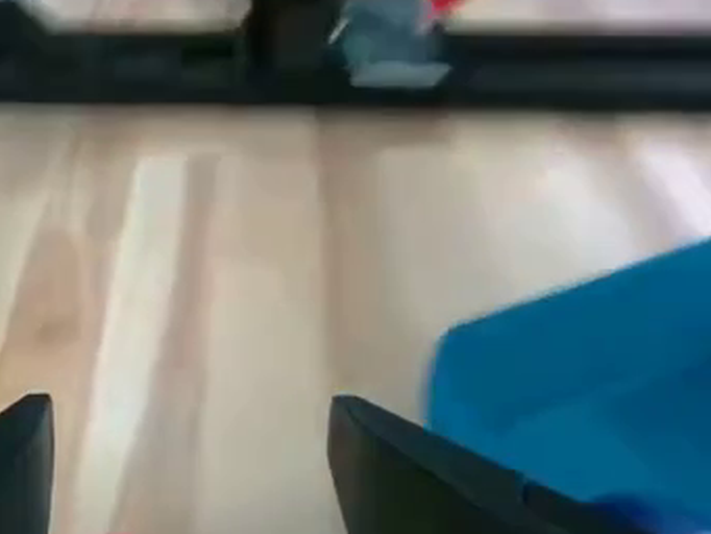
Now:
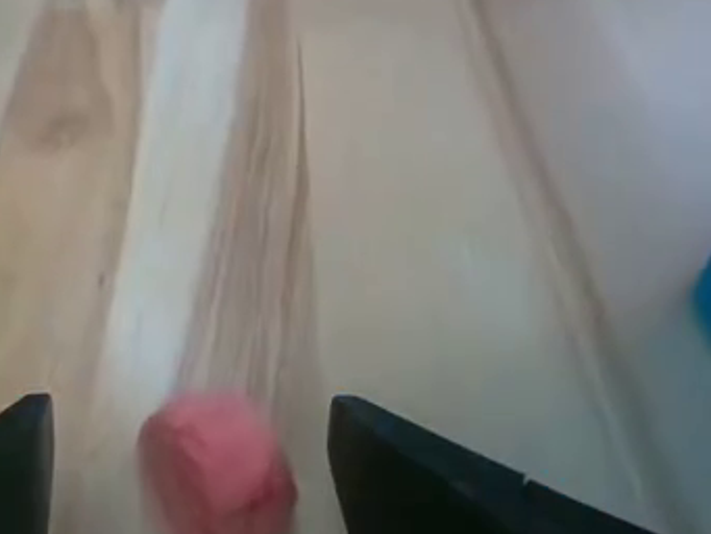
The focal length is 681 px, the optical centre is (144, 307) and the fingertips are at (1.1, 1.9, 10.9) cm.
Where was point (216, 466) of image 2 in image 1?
out of view
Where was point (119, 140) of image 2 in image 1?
[87, 344]
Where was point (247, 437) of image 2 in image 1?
out of view
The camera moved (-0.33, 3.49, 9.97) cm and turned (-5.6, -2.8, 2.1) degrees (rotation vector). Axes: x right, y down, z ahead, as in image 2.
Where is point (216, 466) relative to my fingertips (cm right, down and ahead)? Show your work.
Match in image 1: out of view, so can't triangulate
Depth by eye ≈ 10.2 cm
Right of the camera = (x − centre x) × depth / focal length = (216 − 144) × 10.2 / 681 = 1.1 cm
Down from the camera = (y − centre y) × depth / focal length = (466 − 307) × 10.2 / 681 = 2.4 cm
From the fingertips = (right, down, depth) − fingertips = (1.1, 2.4, 10.2) − (1.1, 1.9, 10.9) = (0.0, 0.5, -0.7) cm
Between the fingers? yes
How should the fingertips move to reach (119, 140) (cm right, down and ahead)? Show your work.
Match in image 1: (87, 344)
Lens distortion: small
Corrected for the turn = (87, 344) rotated by (5.6, 2.8, -2.1) degrees = (121, 279)
Disparity in y = 279 − 140 = 139 px
Pixels from centre = 279 − 307 = -28 px
Depth = (focal length × move down − pixels from centre × move ahead) / disparity = (681 × 3.49 − (-28) × 9.97) / 139 = (2376.69 − (-279.16)) / 139 = 2655.85 / 139 = 19.1 cm
Right of the camera = (x − centre x) × depth / focal length = (119 − 144) × 19.1 / 681 = -0.7 cm
Down from the camera = (y − centre y) × depth / focal length = (140 − 307) × 19.1 / 681 = -4.7 cm
From the fingertips = (right, down, depth) − fingertips = (-0.7, -4.7, 19.1) − (1.1, 1.9, 10.9) = (-1.8, -6.6, 8.2) cm
Between the fingers? no
